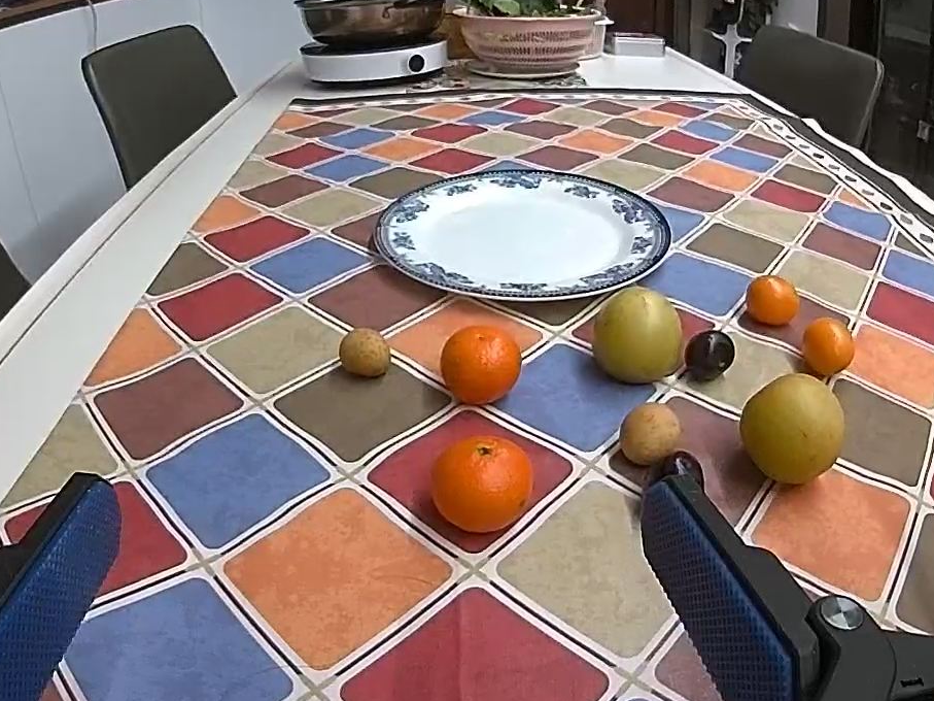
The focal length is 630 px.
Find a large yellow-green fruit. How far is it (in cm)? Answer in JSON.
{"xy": [791, 425], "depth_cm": 22.0}
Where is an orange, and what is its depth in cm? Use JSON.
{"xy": [482, 475], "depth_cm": 23.1}
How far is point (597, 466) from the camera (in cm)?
26.4
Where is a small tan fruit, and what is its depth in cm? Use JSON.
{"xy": [648, 434], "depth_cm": 25.1}
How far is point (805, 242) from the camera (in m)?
0.43
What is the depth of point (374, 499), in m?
0.26
